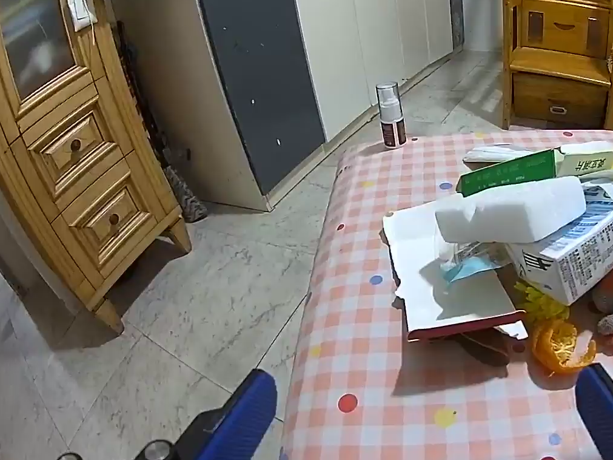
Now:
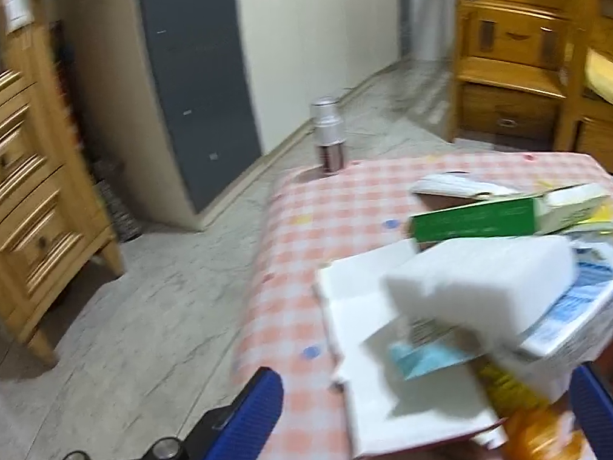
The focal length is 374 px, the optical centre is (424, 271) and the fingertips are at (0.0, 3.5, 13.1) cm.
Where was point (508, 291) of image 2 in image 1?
[526, 206]
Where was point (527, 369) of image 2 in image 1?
[546, 278]
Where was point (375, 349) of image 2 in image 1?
[429, 274]
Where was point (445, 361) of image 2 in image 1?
[481, 267]
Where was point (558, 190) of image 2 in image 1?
[572, 144]
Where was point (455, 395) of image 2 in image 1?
[488, 298]
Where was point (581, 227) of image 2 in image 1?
[593, 175]
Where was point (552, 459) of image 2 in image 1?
[570, 361]
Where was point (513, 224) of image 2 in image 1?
[537, 171]
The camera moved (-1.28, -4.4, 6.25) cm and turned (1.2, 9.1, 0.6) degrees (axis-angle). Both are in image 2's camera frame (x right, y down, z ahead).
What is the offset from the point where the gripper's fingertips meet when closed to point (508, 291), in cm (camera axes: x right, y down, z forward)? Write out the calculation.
Match in image 1: (526, 206)
Lens distortion: small
Without the rotation = (526, 206) rotated by (-1.2, -9.1, -0.6) degrees = (463, 215)
Shift in y = 215 - 291 = -76 px
Pixels from centre = 215 - 271 = -56 px
Depth = (focal length * move down - pixels from centre * move ahead) / shift = (374 * (-4.4) - (-56) * 6.25) / (-76) = (-1645.6 - (-350)) / (-76) = -1295.6 / (-76) = 17.0 cm
Right of the camera = (x - centre x) * depth / focal length = (508 - 424) * 17.0 / 374 = 3.8 cm
Down from the camera = (y - centre y) * depth / focal length = (291 - 271) * 17.0 / 374 = 0.9 cm
From the fingertips = (right, down, depth) - fingertips = (3.8, 0.9, 17.0) - (0.0, 3.5, 13.1) = (3.8, -2.6, 3.9) cm
If I closed now, would that point be between the fingertips? no
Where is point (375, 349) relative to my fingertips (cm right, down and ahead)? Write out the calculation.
Match in image 1: (429, 274)
Lens distortion: small
Without the rotation = (429, 274) rotated by (-1.2, -9.1, -0.6) degrees = (369, 282)
Shift in y = 282 - 349 = -67 px
Pixels from centre = 282 - 271 = 11 px
Depth = (focal length * move down - pixels from centre * move ahead) / shift = (374 * (-4.4) - 11 * 6.25) / (-67) = (-1645.6 - 68.75) / (-67) = -1714.35 / (-67) = 25.6 cm
Right of the camera: about -3.5 cm
Down from the camera: about 5.5 cm
From the fingertips = (right, down, depth) - fingertips = (-3.5, 5.5, 25.6) - (0.0, 3.5, 13.1) = (-3.5, 2.0, 12.5) cm
If I closed now, would that point be between the fingertips? no
